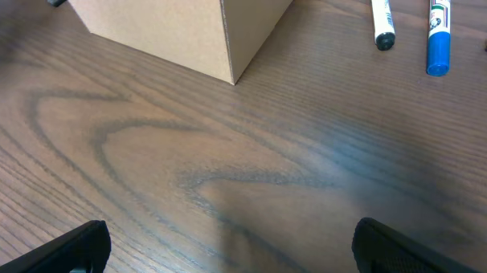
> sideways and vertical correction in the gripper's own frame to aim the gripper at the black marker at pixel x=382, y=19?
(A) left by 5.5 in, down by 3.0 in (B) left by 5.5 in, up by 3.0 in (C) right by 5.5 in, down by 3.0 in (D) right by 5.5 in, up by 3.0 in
D
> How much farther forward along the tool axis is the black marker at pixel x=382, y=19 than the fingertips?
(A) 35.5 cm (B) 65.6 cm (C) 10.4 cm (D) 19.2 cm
D
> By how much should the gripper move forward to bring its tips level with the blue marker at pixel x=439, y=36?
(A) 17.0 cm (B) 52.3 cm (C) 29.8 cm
A
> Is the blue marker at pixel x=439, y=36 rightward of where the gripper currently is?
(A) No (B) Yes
B
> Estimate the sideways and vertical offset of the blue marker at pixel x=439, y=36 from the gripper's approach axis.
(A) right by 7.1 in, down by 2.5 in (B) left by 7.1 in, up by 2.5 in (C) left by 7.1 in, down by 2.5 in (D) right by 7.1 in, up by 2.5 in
D
